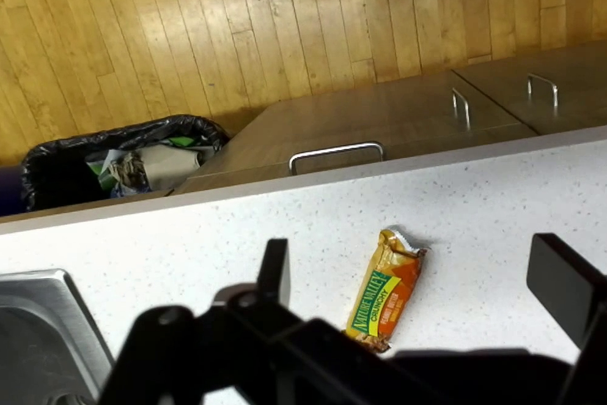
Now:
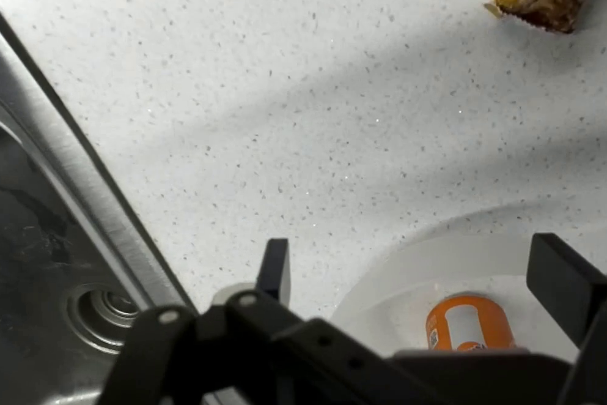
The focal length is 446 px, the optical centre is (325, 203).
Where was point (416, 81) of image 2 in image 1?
hidden
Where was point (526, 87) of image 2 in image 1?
hidden
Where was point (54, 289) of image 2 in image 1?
[40, 389]
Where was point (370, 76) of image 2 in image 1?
hidden
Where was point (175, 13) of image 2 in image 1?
[174, 295]
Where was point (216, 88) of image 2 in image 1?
hidden
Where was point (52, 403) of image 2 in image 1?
out of view
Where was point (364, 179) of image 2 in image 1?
hidden
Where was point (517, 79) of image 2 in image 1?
hidden
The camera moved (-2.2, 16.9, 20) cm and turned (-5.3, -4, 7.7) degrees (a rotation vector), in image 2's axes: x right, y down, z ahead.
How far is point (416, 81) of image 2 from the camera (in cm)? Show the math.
Same point in image 1: hidden, so can't triangulate
Depth by eye ≈ 25.0 cm
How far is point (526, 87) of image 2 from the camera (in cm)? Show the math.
Same point in image 1: hidden, so can't triangulate
Depth by eye ≈ 24.6 cm
